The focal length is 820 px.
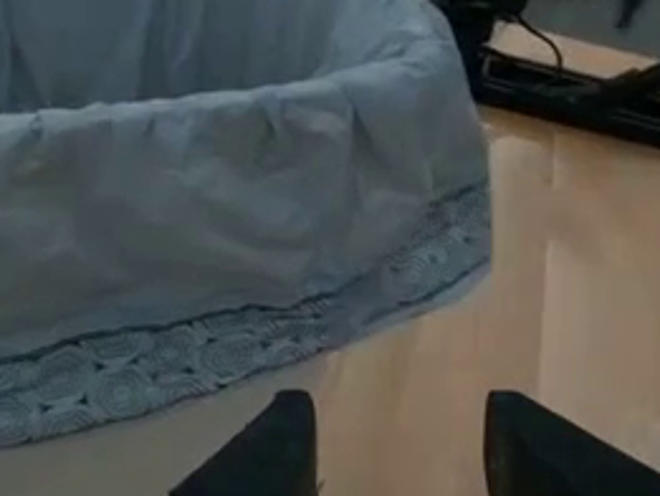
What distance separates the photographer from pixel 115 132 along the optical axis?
22.3 centimetres

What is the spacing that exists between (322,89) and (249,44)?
5.85 inches

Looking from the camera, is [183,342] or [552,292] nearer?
[183,342]

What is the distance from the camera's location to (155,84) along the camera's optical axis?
1.274ft

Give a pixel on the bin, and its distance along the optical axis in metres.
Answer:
(140,218), 0.239 metres

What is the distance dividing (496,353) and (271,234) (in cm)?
34.3

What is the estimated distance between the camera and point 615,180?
742mm

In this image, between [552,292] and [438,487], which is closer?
[438,487]

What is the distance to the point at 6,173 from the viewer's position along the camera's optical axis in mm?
215

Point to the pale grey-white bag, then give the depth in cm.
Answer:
(79,155), 22.1 cm

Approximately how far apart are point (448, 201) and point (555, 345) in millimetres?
301

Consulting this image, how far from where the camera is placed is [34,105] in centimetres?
38.3

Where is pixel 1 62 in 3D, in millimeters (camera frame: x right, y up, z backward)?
(-146, 82, -368)

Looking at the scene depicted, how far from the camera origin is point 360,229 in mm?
283

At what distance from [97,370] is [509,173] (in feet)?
1.717

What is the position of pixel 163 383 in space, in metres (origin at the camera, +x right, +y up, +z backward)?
(-0.058, -0.047, -0.283)

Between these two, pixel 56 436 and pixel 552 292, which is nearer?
pixel 56 436

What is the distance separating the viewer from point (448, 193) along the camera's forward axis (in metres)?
0.313

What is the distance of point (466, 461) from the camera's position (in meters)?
0.500
